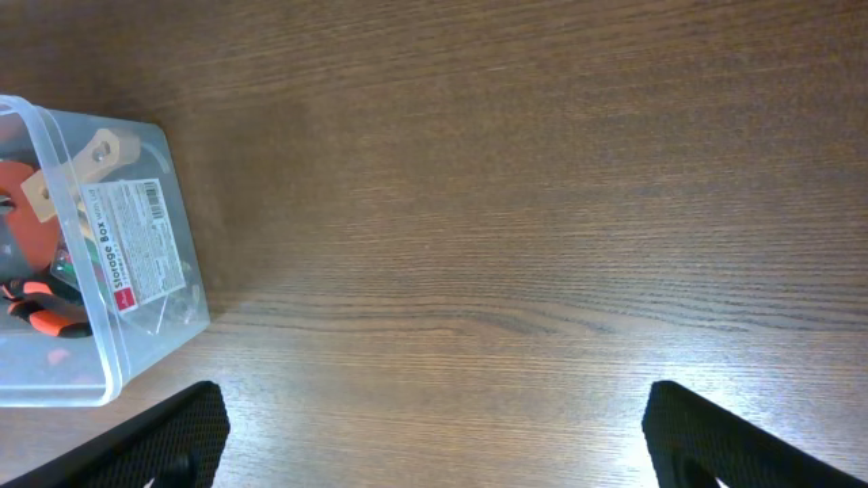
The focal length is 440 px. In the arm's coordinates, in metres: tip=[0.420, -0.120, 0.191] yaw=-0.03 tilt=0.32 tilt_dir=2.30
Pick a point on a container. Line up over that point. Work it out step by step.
Container: pixel (122, 252)
Where the gripper would land: (500, 237)
Gap right in the image: about -0.228 m
Gap up in the image: about -0.007 m
Image right, in the arm's axes = (cos(yaw), sin(yaw)) = (cos(-0.03), sin(-0.03)) = (1.000, -0.030)
Image up, in the arm's axes = (-sin(yaw), cos(yaw)) = (0.030, 1.000)
Move = gap right * image right + gap up * image up = -0.228 * (1.000, -0.030) + (-0.007) * (0.030, 1.000) = (-0.228, 0.000) m
Goal = tip + move = (0.420, -0.120) + (-0.228, 0.000) = (0.192, -0.120) m
Distance to move = sqrt((-0.228)^2 + 0.000^2) = 0.228 m
Lined up to begin with (within 0.02 m)? 0.228 >= 0.02, so no
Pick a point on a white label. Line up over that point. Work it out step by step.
White label: pixel (128, 216)
Where the gripper would land: (500, 237)
Gap right in the image: about -0.232 m
Gap up in the image: about 0.014 m
Image right, in the arm's axes = (cos(yaw), sin(yaw)) = (cos(-0.03), sin(-0.03)) = (1.000, -0.030)
Image up, in the arm's axes = (-sin(yaw), cos(yaw)) = (0.030, 1.000)
Move = gap right * image right + gap up * image up = -0.232 * (1.000, -0.030) + 0.014 * (0.030, 1.000) = (-0.232, 0.021) m
Goal = tip + move = (0.420, -0.120) + (-0.232, 0.021) = (0.188, -0.099) m
Distance to move = sqrt((-0.232)^2 + 0.021^2) = 0.233 m
Lined up to begin with (within 0.02 m)? 0.233 >= 0.02, so no
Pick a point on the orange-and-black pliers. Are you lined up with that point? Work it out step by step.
Orange-and-black pliers: pixel (52, 323)
Where the gripper would land: (500, 237)
Gap right in the image: about -0.376 m
Gap up in the image: about -0.089 m
Image right, in the arm's axes = (cos(yaw), sin(yaw)) = (cos(-0.03), sin(-0.03)) = (1.000, -0.030)
Image up, in the arm's axes = (-sin(yaw), cos(yaw)) = (0.030, 1.000)
Move = gap right * image right + gap up * image up = -0.376 * (1.000, -0.030) + (-0.089) * (0.030, 1.000) = (-0.379, -0.078) m
Goal = tip + move = (0.420, -0.120) + (-0.379, -0.078) = (0.041, -0.198) m
Distance to move = sqrt((-0.379)^2 + (-0.078)^2) = 0.387 m
Lined up (within 0.02 m)? 0.387 >= 0.02, so no
